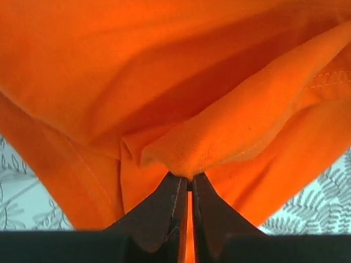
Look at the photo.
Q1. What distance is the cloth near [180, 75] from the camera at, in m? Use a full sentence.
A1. The picture puts the cloth near [180, 75] at a depth of 0.197 m.

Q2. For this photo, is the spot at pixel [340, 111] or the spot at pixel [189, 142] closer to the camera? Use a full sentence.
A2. Between the spot at pixel [340, 111] and the spot at pixel [189, 142], the one that comes first in depth is the spot at pixel [189, 142].

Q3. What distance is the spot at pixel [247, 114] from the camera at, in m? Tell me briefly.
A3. The spot at pixel [247, 114] sits 0.144 m from the camera.

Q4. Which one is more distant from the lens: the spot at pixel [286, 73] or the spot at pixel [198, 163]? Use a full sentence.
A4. Between the spot at pixel [286, 73] and the spot at pixel [198, 163], the object deeper in the scene is the spot at pixel [286, 73].

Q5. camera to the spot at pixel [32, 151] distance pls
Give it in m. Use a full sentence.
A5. The distance from the camera to the spot at pixel [32, 151] is 0.190 m.

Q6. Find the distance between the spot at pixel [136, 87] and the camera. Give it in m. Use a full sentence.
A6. The camera sees the spot at pixel [136, 87] at a depth of 0.190 m.

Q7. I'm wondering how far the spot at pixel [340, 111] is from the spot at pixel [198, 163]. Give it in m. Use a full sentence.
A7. The distance from the spot at pixel [198, 163] to the spot at pixel [340, 111] is 0.147 m.

